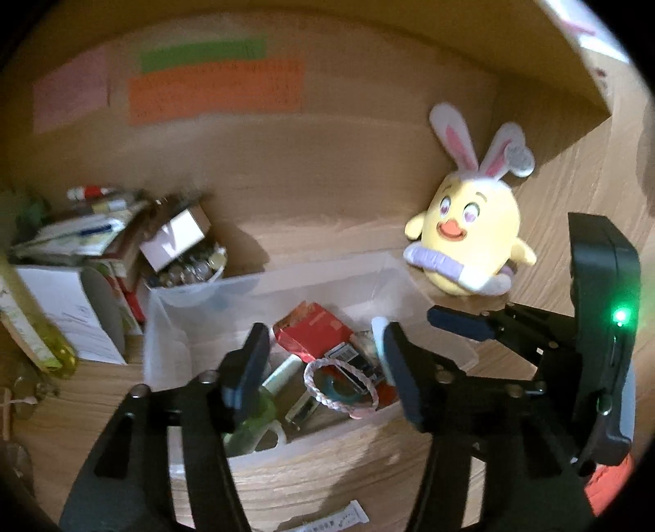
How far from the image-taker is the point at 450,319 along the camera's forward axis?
170mm

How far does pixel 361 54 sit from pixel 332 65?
4.1 cm

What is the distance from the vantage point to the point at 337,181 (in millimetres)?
324

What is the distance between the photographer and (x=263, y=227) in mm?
332

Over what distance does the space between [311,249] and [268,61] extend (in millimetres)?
268

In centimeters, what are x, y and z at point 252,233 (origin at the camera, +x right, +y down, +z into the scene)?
(-10.2, -4.3, 33.2)

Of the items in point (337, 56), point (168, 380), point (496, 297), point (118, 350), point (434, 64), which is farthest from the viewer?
point (496, 297)

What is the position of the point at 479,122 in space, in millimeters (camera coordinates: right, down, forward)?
(252, -237, 311)

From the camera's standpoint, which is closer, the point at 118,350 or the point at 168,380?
the point at 168,380

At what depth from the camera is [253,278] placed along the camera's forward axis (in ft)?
0.749

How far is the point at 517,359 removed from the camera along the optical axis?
0.840 feet

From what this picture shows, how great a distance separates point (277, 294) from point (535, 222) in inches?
14.68

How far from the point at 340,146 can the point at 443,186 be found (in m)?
0.159

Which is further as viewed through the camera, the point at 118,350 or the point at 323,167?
the point at 323,167

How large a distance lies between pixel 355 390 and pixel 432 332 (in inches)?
3.76

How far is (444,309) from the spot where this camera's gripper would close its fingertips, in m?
0.102

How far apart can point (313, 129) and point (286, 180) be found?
0.241 feet

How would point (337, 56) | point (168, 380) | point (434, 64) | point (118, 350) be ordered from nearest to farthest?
point (168, 380) → point (118, 350) → point (337, 56) → point (434, 64)

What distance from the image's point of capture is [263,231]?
0.336m

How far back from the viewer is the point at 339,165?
0.311 m

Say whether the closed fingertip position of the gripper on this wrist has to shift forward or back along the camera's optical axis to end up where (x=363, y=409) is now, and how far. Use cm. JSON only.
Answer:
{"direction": "forward", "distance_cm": 5.3}

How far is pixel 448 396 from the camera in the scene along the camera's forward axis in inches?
2.64

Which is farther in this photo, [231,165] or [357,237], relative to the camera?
[357,237]

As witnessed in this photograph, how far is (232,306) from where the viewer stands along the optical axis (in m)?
0.239

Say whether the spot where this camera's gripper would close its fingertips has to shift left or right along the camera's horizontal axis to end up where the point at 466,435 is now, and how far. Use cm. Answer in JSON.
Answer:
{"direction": "right", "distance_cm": 3.9}

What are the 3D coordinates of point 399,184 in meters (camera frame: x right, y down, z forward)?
(0.108, -0.122, 0.354)

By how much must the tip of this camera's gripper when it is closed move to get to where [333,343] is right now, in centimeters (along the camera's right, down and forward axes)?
(0.6, 3.9, 9.9)
